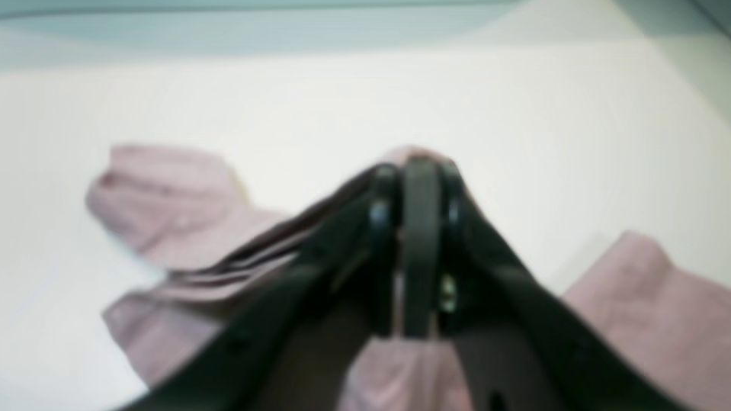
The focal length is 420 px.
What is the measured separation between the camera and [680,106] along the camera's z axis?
0.349 m

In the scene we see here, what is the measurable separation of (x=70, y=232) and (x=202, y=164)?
0.267ft

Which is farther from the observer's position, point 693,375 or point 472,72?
point 472,72

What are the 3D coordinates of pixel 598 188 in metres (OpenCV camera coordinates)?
(0.176, -0.013, 0.296)

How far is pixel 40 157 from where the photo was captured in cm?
28.3

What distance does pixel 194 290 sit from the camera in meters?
0.235

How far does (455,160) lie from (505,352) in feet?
0.794

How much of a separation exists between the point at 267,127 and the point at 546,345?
274 mm

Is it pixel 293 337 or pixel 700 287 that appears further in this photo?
pixel 700 287

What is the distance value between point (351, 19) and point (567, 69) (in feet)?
0.665

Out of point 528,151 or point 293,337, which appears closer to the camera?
point 293,337

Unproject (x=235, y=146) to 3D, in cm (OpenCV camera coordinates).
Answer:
(-8.7, -4.0, 29.5)

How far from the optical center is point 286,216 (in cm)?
26.2

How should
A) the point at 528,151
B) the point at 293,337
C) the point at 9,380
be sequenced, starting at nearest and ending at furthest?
the point at 293,337 < the point at 9,380 < the point at 528,151

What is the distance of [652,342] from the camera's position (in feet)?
0.762

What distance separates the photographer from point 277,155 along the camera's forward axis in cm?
29.3

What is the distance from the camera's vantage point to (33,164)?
0.918 feet

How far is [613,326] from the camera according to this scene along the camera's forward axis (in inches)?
9.25

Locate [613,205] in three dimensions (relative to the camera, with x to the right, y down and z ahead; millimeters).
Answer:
(183, 0, 288)

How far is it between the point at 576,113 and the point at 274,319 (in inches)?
13.61

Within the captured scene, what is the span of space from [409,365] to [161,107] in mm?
246

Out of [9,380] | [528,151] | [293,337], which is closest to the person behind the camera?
[293,337]

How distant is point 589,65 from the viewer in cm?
37.1
